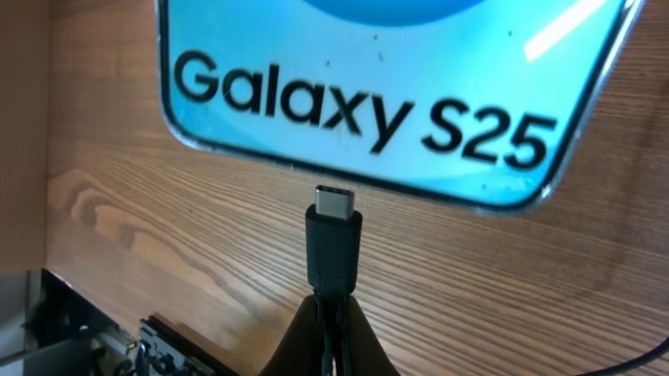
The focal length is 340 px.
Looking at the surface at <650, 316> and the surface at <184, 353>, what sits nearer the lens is the surface at <650, 316>.
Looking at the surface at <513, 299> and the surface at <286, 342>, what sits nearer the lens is the surface at <286, 342>.
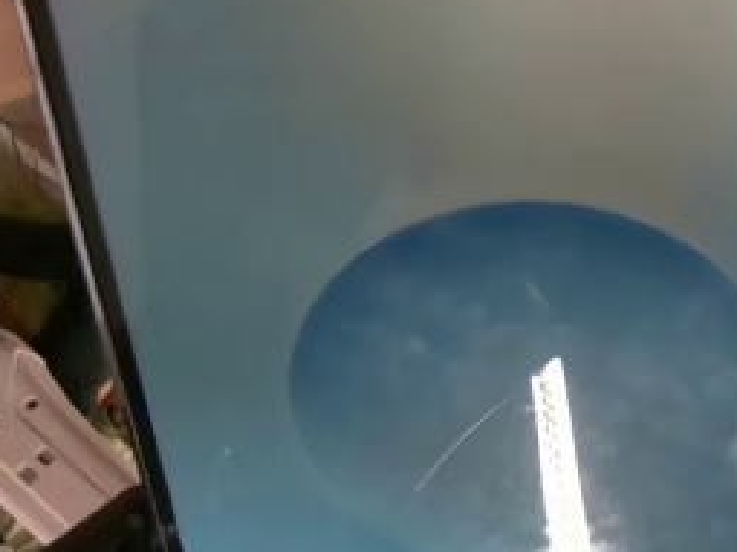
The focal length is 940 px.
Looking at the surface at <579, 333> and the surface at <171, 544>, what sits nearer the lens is the surface at <579, 333>.
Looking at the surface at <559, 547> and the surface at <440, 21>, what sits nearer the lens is the surface at <440, 21>.
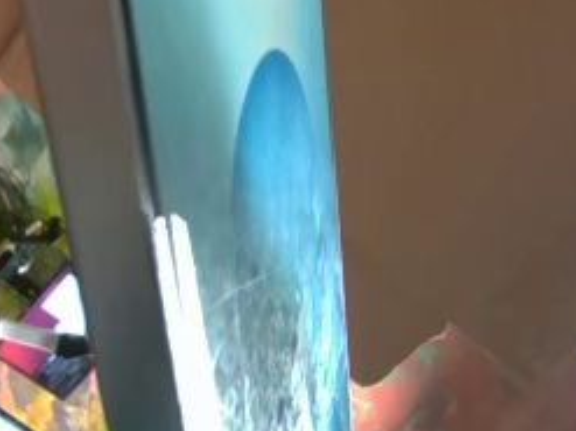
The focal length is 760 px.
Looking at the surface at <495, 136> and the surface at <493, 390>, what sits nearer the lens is the surface at <495, 136>.
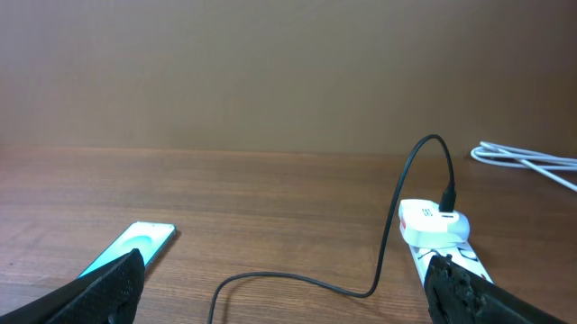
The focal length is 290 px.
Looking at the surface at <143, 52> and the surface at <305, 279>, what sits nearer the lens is the surface at <305, 279>.
